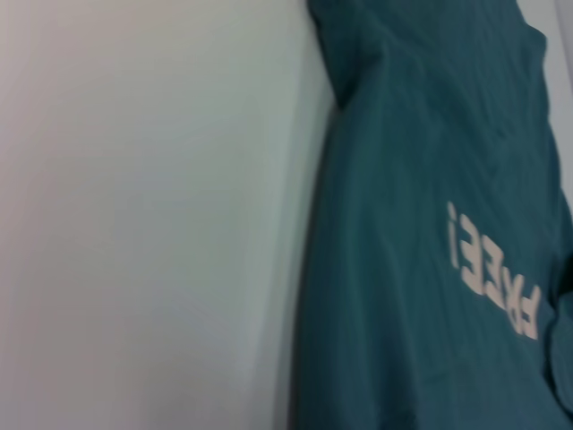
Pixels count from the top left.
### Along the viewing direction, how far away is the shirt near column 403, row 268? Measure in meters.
0.285 meters from the camera.

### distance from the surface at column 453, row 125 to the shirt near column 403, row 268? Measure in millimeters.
Approximately 163 millimeters.

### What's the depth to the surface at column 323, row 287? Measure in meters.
Roughly 0.211 meters from the viewpoint.

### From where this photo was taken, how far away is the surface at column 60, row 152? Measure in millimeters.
149 millimeters.

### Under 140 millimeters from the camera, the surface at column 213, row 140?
No.

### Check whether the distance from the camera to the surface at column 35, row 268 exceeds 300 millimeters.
No.

